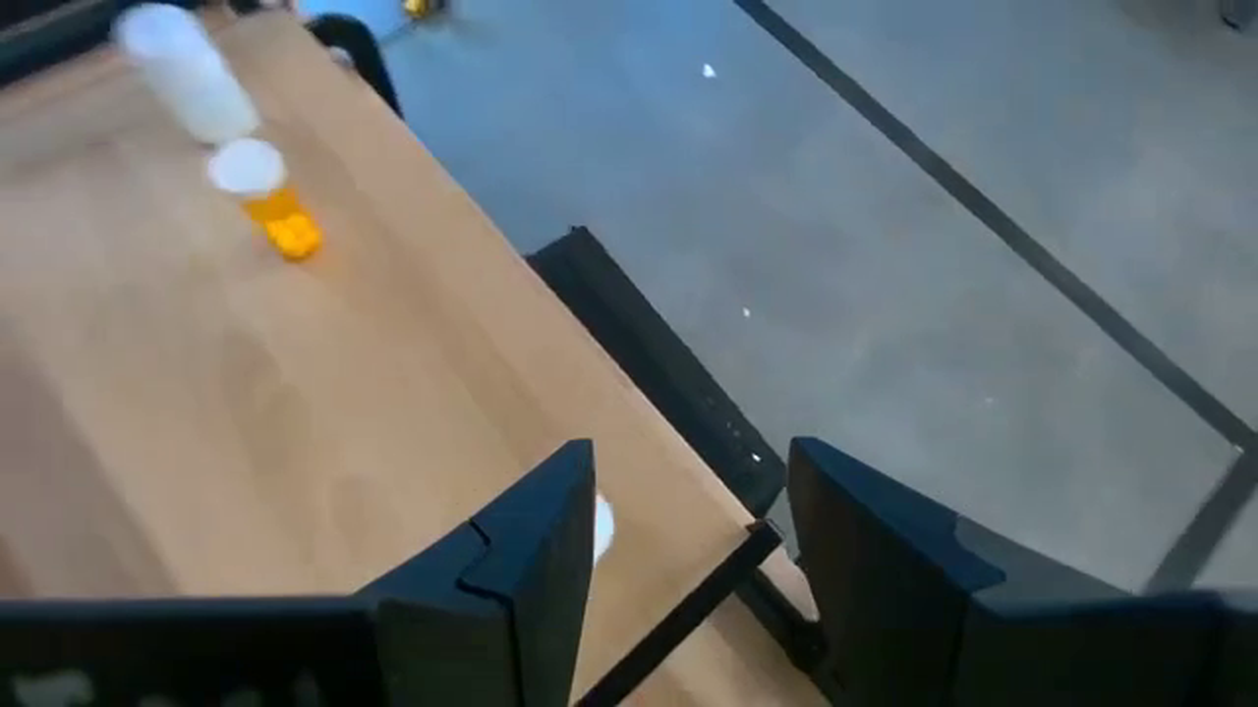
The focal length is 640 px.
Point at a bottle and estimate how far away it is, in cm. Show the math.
Location: (160, 30)
Edge pixels: (158, 95), (217, 50)
Span in the image = √((217 − 158)² + (95 − 50)²) = 74 px
Actual span ≈ 3.5 cm
Distance from the camera = focal length × actual span / span in the image = 640 × 3.5 / 74 = 30.3 cm
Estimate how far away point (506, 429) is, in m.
0.295
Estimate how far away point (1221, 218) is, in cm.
182.7
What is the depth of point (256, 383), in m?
0.283
